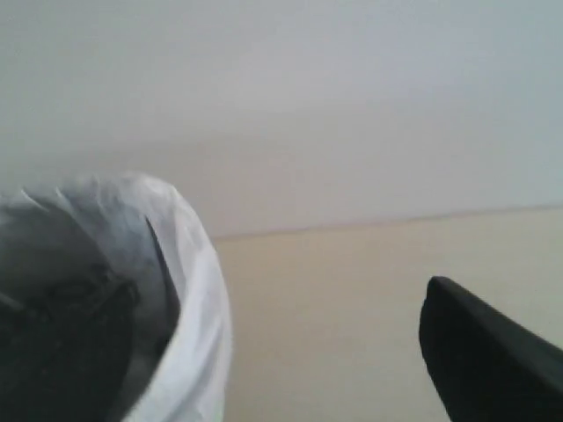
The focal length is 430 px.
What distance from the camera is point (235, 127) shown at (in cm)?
41.4

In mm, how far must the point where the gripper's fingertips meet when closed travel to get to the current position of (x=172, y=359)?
107

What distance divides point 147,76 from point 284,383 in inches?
12.77

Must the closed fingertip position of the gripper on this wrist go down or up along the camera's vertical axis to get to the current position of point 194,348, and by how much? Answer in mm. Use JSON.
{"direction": "down", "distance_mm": 46}

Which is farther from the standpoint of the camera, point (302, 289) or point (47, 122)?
point (302, 289)

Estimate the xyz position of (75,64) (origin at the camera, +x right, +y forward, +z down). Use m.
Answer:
(-0.166, 0.355, -0.104)

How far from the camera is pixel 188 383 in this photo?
8.46 inches

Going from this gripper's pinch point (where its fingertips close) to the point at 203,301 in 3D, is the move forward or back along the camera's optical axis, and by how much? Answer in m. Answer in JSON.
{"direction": "forward", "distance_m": 0.113}

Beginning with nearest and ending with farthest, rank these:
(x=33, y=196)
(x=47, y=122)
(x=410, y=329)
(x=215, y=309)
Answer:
(x=215, y=309) < (x=33, y=196) < (x=47, y=122) < (x=410, y=329)

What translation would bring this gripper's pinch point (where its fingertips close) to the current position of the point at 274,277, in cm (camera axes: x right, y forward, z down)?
(-0.7, 40.5, 7.1)

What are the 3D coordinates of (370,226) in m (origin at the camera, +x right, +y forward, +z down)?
(0.118, 0.565, 0.044)

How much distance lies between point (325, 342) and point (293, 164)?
19.4cm

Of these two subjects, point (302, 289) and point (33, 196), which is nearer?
point (33, 196)

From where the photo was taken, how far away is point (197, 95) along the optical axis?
15.14 inches

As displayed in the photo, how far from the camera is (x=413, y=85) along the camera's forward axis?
0.39 metres

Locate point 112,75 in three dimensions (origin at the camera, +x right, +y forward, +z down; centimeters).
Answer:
(-14.0, 36.4, -9.8)

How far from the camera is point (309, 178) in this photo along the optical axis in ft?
1.57

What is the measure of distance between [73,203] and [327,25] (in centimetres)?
23.4

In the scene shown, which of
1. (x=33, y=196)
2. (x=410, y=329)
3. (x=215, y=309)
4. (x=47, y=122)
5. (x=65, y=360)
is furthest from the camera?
(x=410, y=329)

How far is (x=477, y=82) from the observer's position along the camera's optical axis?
0.39 m

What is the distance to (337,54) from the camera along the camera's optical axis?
0.36 meters

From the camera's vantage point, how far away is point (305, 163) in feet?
1.50

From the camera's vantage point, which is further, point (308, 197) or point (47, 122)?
point (308, 197)

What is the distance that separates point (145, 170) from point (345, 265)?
0.26 meters

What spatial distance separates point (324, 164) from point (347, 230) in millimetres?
133

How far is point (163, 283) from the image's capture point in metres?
0.35

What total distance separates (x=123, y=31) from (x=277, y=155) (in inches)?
7.17
